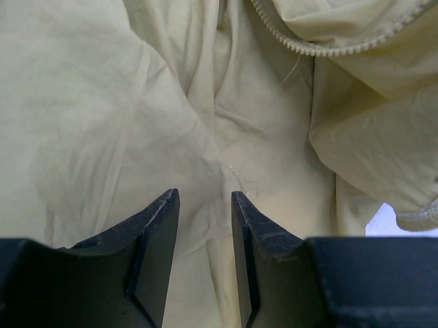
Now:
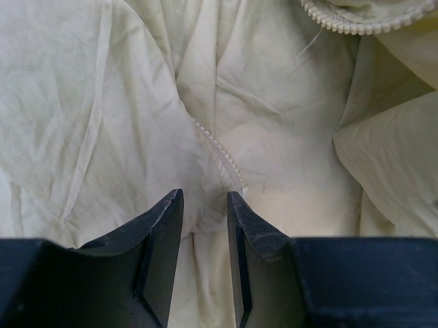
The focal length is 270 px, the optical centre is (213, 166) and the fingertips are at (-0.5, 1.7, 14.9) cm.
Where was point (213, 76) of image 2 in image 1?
[212, 106]
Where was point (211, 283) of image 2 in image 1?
[224, 288]
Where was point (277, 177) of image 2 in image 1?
[266, 183]
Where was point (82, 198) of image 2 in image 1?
[110, 219]
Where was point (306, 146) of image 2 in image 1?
[286, 155]
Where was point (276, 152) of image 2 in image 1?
[264, 162]
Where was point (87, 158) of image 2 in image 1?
[114, 180]
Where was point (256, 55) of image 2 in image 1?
[243, 87]
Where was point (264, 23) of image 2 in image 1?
[246, 63]
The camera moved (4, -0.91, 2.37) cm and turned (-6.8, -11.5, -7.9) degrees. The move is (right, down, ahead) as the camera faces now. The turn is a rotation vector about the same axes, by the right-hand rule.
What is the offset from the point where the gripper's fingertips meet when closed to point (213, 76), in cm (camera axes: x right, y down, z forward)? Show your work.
Same point in image 1: (212, 106)
Lens distortion: small
Without the rotation = (212, 106) rotated by (6.8, 11.5, 7.9) degrees = (279, 74)
Disparity in x = 279 - 213 = 66 px
Pixels from centre = 279 - 213 = 66 px
Depth = (focal length * move right - pixels from centre * move ahead) / disparity = (270 * 4 - 66 * 2.37) / 66 = (1080 - 156.42) / 66 = 923.58 / 66 = 14.0 cm
Right of the camera = (x - centre x) * depth / focal length = (213 - 213) * 14.0 / 270 = 0.0 cm
Down from the camera = (y - centre y) * depth / focal length = (76 - 166) * 14.0 / 270 = -4.7 cm
From the fingertips = (right, down, depth) - fingertips = (0.0, -4.7, 14.0) - (-0.5, 1.7, 14.9) = (0.5, -6.4, -0.9) cm
Would the fingertips close on that exact spot? no
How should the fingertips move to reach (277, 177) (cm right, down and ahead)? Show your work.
Same point in image 1: (266, 183)
Lens distortion: small
Without the rotation = (266, 183) rotated by (6.8, 11.5, 7.9) degrees = (324, 162)
Disparity in x = 324 - 277 = 47 px
Pixels from centre = 324 - 213 = 111 px
Depth = (focal length * move right - pixels from centre * move ahead) / disparity = (270 * 4 - 111 * 2.37) / 47 = (1080 - 263.07) / 47 = 816.93 / 47 = 17.4 cm
Right of the camera = (x - centre x) * depth / focal length = (277 - 213) * 17.4 / 270 = 4.1 cm
Down from the camera = (y - centre y) * depth / focal length = (177 - 166) * 17.4 / 270 = 0.7 cm
From the fingertips = (right, down, depth) - fingertips = (4.1, 0.7, 17.4) - (-0.5, 1.7, 14.9) = (4.6, -1.0, 2.5) cm
Would the fingertips close on that exact spot? no
